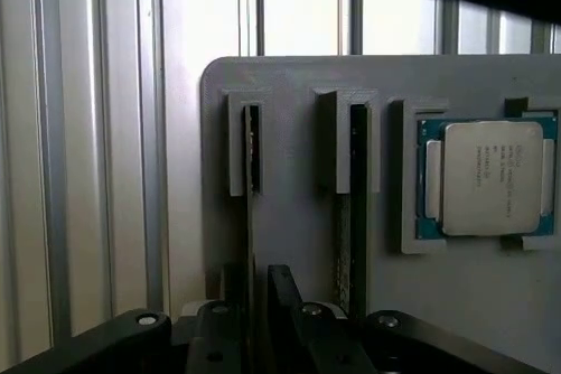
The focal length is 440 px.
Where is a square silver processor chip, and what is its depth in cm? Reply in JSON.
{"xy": [493, 157], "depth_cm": 16.0}
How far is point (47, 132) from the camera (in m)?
0.176
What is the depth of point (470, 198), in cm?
16.1
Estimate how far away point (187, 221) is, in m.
0.177
